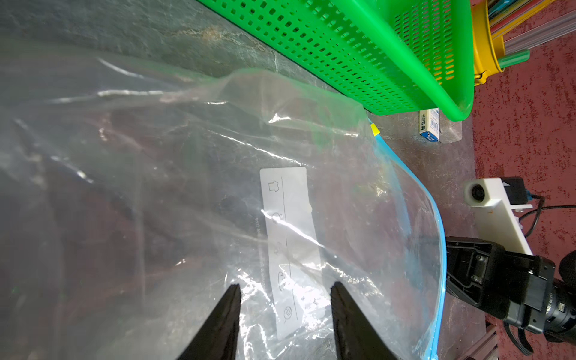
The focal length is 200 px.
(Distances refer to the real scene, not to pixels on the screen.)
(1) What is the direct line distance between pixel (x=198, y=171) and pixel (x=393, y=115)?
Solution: 0.311 metres
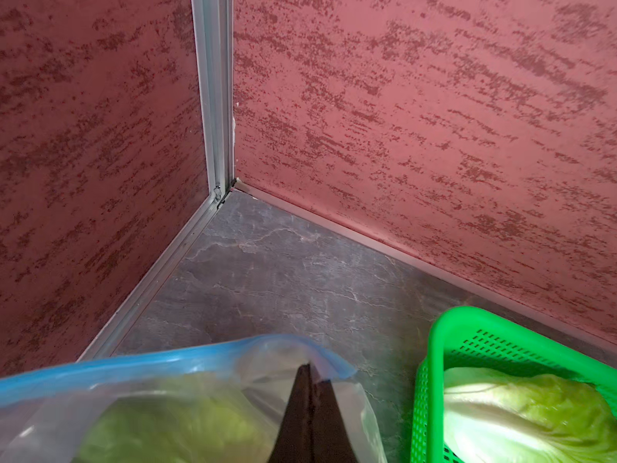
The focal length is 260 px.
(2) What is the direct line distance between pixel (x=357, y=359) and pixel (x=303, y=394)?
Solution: 0.279 metres
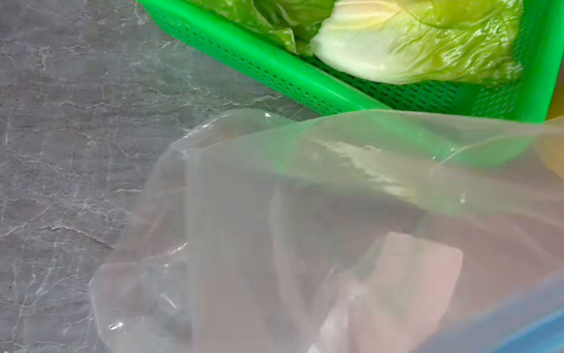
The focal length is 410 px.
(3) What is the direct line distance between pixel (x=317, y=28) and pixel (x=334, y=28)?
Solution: 0.015 metres
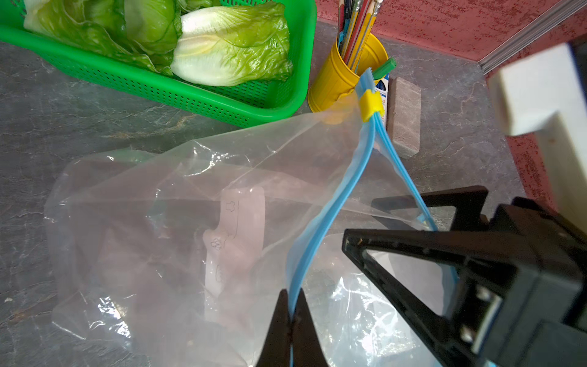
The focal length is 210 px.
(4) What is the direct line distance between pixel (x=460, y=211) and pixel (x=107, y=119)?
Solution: 0.420 metres
